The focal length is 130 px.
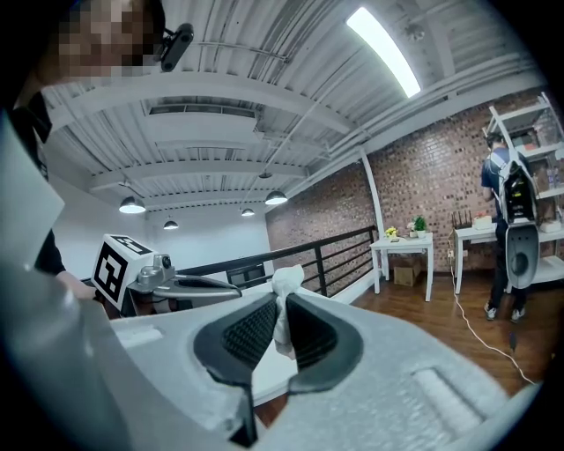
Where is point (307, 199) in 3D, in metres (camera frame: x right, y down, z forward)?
(0.865, -0.894, 4.194)

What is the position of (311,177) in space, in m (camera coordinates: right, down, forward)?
(0.876, -1.437, 3.657)

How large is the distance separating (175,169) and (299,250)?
3.003 metres

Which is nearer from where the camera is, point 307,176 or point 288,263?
point 307,176

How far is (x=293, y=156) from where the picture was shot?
3.262 meters

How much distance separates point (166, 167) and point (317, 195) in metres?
3.886

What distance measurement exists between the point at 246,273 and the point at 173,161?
6159 millimetres

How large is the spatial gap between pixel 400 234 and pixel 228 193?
17.131 ft

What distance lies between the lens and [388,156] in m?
1.919

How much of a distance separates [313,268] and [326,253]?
0.760m

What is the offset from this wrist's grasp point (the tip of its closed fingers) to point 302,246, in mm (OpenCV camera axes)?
(253, 166, 1395)

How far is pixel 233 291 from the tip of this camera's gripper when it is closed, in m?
0.088

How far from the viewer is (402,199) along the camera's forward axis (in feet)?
6.087

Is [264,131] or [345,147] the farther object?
[345,147]

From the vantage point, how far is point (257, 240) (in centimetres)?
647.9

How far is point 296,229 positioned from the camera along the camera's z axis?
497.4 centimetres

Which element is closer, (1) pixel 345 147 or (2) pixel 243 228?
(1) pixel 345 147

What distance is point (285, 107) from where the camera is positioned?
1.430 m

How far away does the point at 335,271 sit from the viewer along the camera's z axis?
3513 millimetres

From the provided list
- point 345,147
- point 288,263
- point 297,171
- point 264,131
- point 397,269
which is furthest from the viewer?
point 288,263

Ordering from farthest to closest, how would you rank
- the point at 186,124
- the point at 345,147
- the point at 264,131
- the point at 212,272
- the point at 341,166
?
1. the point at 341,166
2. the point at 345,147
3. the point at 264,131
4. the point at 186,124
5. the point at 212,272

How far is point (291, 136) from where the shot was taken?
2278mm

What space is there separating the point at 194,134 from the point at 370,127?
111.52 inches

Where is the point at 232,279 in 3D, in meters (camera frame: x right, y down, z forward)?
(-2.616, 2.812, 6.609)

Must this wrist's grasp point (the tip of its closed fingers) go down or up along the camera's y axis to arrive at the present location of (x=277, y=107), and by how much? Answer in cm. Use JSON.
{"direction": "up", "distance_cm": 164.2}

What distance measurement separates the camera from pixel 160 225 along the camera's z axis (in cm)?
463.1

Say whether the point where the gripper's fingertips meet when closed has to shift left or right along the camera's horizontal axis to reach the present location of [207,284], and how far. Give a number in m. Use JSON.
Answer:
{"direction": "left", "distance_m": 0.104}
